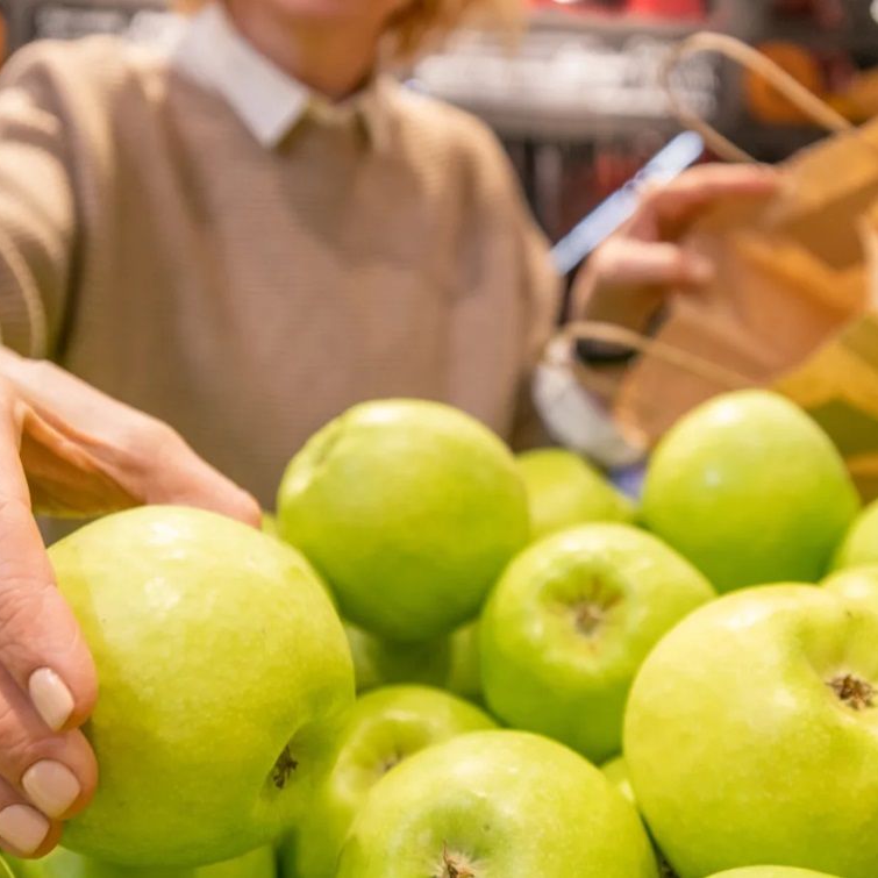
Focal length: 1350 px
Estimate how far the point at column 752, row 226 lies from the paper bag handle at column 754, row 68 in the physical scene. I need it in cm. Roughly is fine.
Approximately 9 centimeters.
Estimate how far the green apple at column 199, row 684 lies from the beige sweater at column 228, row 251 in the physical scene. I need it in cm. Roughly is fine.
Approximately 50 centimeters.
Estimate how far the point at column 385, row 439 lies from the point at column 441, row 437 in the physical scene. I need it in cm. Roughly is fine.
Approximately 2 centimeters.
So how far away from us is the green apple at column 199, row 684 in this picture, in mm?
Approximately 302 millimeters.
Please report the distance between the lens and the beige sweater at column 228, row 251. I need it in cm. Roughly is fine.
Approximately 76 centimeters.
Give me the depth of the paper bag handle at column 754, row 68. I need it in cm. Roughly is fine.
Approximately 57 centimeters.
